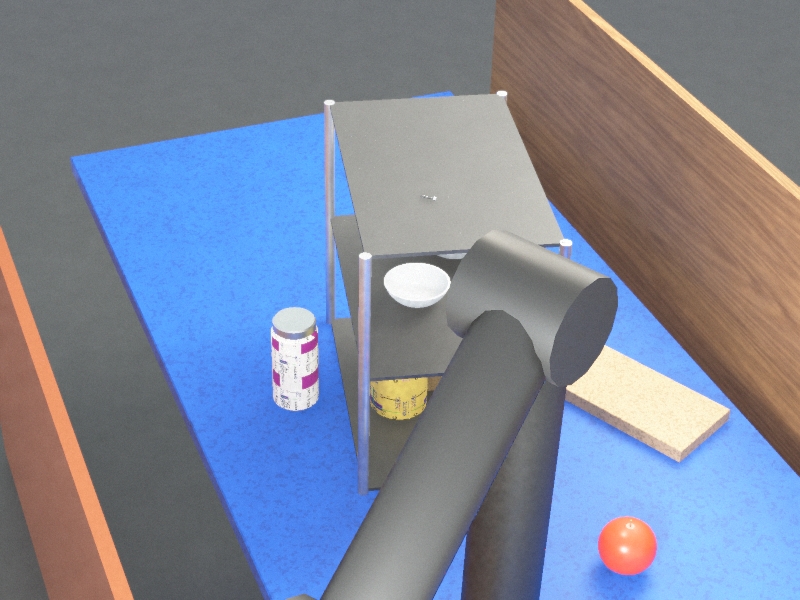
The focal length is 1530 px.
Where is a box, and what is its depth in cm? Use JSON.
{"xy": [646, 404], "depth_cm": 219.9}
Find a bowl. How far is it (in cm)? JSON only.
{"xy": [417, 284], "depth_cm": 211.9}
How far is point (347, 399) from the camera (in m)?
2.22
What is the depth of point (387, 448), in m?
2.13
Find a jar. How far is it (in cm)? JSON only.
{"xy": [295, 359], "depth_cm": 214.2}
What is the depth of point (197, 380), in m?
2.25
